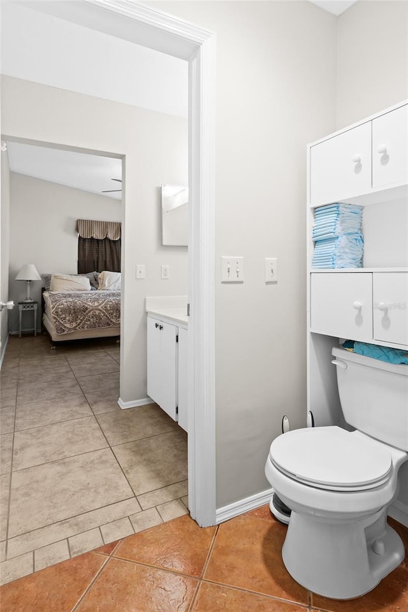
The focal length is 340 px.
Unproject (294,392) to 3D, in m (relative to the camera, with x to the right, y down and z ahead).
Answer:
(0.46, 0.44, 1.75)

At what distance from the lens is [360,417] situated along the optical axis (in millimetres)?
1479

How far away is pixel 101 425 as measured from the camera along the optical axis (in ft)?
8.48

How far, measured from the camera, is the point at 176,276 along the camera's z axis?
3119mm

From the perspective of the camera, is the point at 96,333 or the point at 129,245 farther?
the point at 96,333

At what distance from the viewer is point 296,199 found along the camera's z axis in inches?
67.3

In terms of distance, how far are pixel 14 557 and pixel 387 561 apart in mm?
1455

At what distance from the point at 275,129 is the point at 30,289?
19.9 ft

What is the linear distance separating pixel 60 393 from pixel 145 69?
2810 mm

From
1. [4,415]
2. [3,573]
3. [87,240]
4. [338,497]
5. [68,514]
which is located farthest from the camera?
[87,240]

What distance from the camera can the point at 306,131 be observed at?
5.65ft

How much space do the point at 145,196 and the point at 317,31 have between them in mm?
1654

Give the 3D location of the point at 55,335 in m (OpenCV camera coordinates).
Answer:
(-2.14, 0.42, 4.95)

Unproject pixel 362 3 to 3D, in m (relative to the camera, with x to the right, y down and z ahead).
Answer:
(0.77, -1.47, 1.66)

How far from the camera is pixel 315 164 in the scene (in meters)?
1.59

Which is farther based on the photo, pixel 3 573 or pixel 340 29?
pixel 340 29

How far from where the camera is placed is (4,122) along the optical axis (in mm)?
2383

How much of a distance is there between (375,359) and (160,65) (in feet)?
7.30

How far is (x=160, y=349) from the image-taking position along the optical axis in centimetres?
258

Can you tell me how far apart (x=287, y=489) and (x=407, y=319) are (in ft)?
2.39

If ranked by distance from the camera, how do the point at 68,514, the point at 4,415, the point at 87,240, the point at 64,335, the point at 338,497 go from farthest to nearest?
the point at 87,240 → the point at 64,335 → the point at 4,415 → the point at 68,514 → the point at 338,497

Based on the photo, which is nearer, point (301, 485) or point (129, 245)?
point (301, 485)

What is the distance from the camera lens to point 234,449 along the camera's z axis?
1.58 meters
